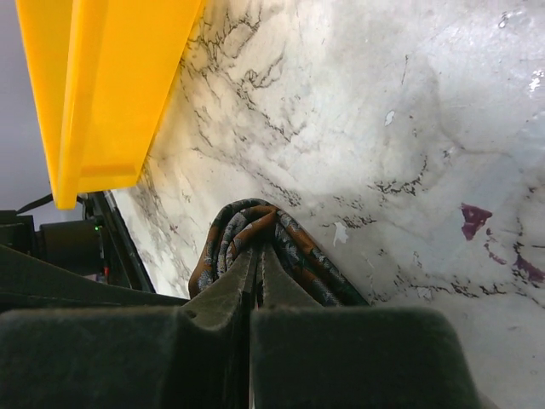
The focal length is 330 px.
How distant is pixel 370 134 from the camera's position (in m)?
0.110

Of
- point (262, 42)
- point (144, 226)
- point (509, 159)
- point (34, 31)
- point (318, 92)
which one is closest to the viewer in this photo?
point (509, 159)

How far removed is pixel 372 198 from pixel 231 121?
0.302ft

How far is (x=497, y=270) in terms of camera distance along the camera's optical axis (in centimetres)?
8.5

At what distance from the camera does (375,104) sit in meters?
0.108

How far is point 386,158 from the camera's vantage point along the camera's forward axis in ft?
0.349

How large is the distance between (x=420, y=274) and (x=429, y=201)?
23 mm

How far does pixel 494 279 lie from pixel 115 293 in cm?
10.4

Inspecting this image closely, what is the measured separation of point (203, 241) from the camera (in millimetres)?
208

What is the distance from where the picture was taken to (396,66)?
101 millimetres

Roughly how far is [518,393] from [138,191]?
0.285m

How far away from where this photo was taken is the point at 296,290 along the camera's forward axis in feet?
0.296

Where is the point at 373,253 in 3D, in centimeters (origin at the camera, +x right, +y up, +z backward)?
(3.3, -1.6, -11.3)

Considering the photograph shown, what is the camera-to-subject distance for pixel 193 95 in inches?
7.91

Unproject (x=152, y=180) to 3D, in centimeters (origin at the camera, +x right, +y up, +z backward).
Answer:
(-9.9, 2.1, -26.8)

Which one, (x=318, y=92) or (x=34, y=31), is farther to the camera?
(x=34, y=31)

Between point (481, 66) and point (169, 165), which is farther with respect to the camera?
point (169, 165)

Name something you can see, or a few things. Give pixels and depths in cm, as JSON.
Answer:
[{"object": "white marble-patterned desk", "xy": [383, 102], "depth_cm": 10.5}]
